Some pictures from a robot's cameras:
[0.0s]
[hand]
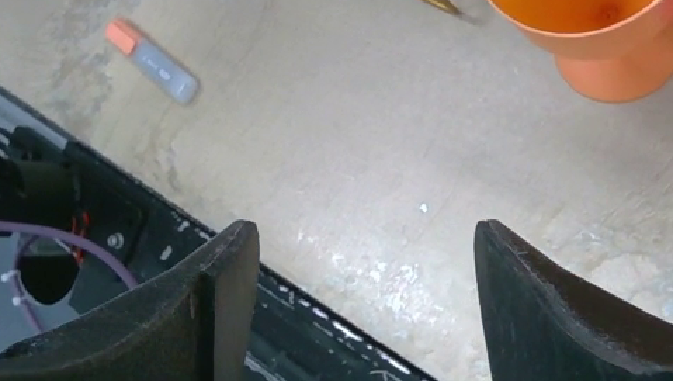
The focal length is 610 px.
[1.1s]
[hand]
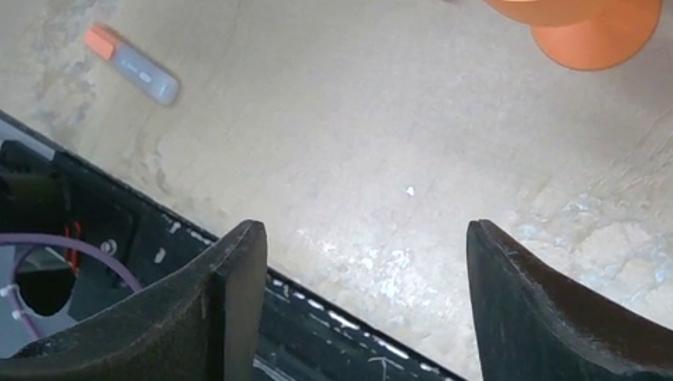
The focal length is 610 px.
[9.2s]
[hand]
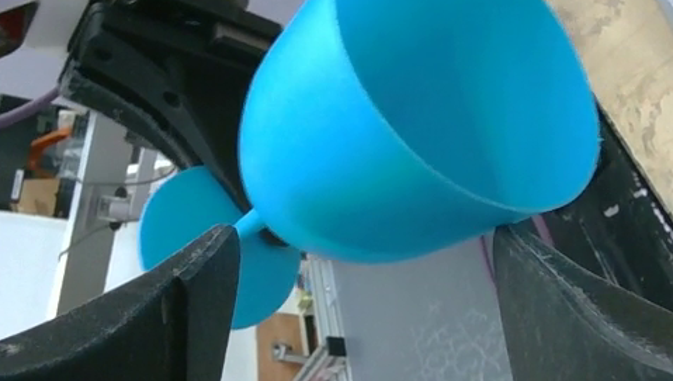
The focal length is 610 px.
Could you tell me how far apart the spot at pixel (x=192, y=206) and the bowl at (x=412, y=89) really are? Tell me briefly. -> It comes to 5.3 inches.
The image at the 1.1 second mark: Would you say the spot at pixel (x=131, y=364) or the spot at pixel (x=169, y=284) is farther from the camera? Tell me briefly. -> It's the spot at pixel (x=169, y=284).
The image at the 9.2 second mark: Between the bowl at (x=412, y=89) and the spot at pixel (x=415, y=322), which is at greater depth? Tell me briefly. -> The more distant is the spot at pixel (x=415, y=322).
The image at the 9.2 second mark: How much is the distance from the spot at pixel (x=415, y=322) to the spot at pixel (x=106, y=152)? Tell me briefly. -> I'd say 28.2 inches.
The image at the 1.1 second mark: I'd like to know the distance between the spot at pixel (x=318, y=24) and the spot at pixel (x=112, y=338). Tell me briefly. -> Close to 15.4 inches.
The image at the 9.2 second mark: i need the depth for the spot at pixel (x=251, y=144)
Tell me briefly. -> The depth is 6.3 inches.
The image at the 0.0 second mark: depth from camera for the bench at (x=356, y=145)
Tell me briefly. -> Close to 17.3 inches.
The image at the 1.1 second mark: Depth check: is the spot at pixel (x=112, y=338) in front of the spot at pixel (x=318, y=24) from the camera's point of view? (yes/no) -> Yes
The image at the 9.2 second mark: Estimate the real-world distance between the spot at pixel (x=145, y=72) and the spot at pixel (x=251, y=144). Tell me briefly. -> I get 4.7 inches.
